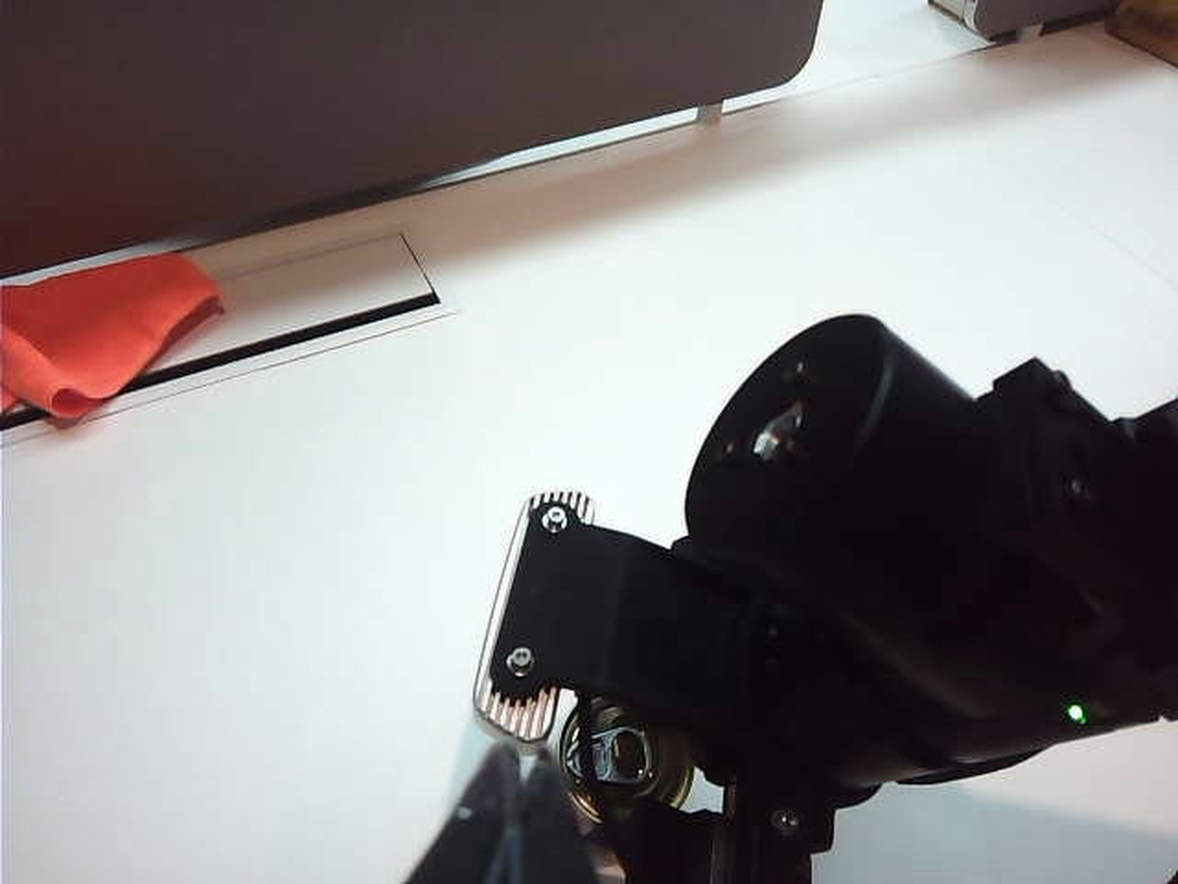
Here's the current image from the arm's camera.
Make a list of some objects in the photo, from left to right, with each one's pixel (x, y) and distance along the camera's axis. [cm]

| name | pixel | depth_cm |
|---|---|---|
| red cloth | [70, 343] | 56.5 |
| dark gray divider panel | [122, 124] | 55.1 |

